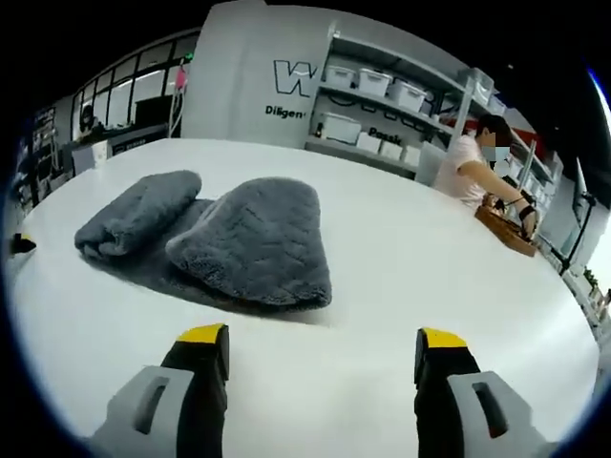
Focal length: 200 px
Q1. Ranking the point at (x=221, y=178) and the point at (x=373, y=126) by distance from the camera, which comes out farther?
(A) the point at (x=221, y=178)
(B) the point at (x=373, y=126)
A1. B

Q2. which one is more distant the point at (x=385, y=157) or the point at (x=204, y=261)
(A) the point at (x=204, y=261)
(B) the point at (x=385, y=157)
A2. B

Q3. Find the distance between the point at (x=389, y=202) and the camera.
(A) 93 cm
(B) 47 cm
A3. B

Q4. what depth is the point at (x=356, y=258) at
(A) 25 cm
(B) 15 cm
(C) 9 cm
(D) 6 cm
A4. A

